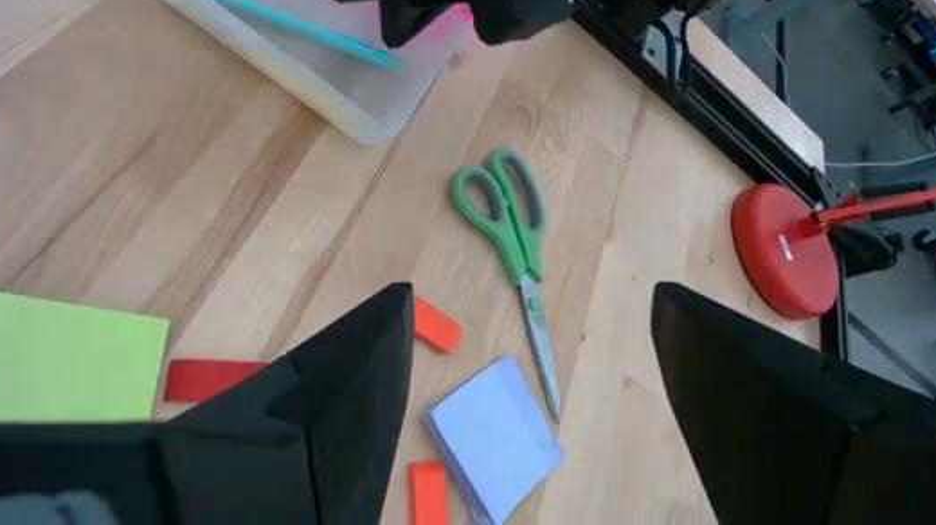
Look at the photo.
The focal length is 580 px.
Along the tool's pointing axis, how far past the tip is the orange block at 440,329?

8 in

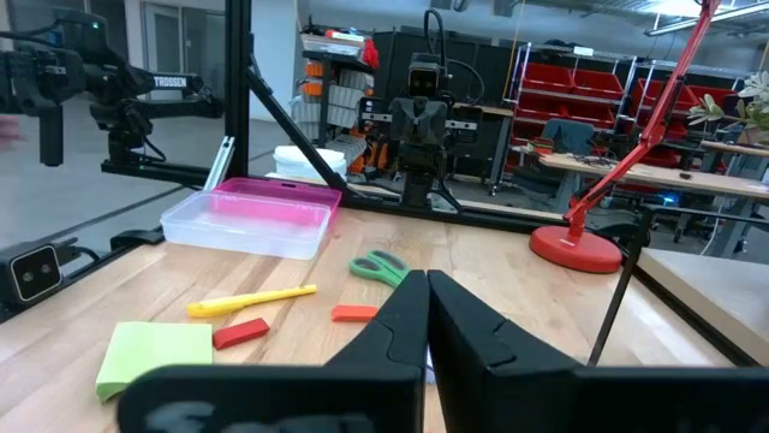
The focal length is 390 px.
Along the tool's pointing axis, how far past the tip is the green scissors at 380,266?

14 in

